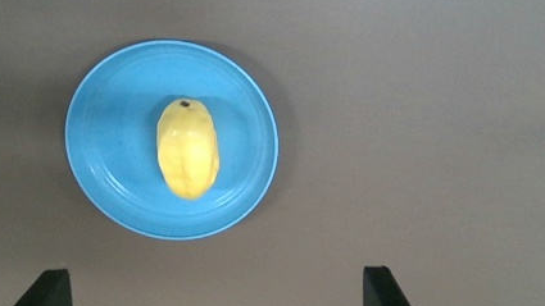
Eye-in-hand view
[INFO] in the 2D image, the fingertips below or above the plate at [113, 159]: below
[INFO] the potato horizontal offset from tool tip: 4 centimetres left
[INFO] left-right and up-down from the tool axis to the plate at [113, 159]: 12 centimetres left; 4 centimetres down
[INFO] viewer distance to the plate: 48 centimetres
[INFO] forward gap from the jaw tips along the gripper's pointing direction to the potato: 25 centimetres
